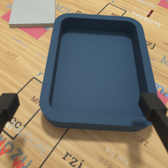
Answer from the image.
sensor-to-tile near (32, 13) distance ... 20.2 cm
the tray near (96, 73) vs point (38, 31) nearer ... The tray near (96, 73)
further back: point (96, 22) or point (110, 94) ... Point (96, 22)
